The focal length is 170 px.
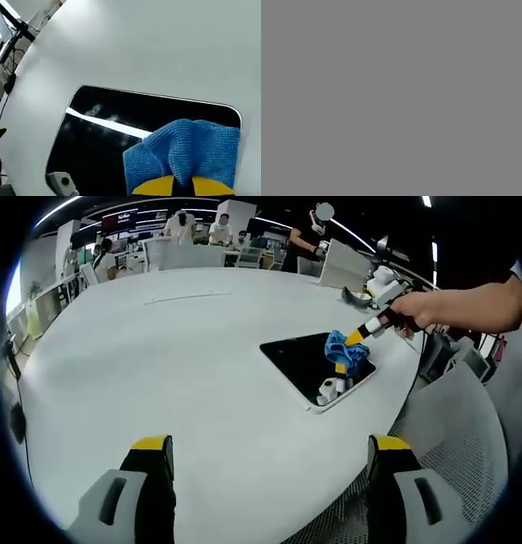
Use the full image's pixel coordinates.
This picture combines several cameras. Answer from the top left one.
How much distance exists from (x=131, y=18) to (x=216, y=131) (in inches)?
10.44

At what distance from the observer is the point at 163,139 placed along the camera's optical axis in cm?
12.1

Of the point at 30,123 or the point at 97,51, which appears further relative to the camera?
the point at 30,123

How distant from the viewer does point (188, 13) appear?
0.744 feet

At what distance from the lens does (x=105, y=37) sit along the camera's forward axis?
31.1cm

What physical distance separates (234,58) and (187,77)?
56 millimetres

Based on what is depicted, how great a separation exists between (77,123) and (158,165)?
144 millimetres

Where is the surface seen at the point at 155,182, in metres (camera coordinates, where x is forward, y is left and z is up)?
(0.097, -0.013, -0.052)

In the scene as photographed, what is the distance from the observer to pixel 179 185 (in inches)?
3.82

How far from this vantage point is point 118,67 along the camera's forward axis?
242 millimetres

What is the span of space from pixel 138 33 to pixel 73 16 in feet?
1.25

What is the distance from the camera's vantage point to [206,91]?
6.07 inches

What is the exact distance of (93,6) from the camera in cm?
47.1

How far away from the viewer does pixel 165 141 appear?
4.74 inches

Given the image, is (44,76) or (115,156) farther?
(44,76)

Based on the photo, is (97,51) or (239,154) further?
(97,51)

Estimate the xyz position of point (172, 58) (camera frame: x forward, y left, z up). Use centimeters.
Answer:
(19.9, -4.9, 4.8)

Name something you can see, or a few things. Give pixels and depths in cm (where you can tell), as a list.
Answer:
- mirror [122, 138]
- white fitting [64, 183]: 19.6 cm
- blue cleaning cloth [184, 151]: 10.8 cm
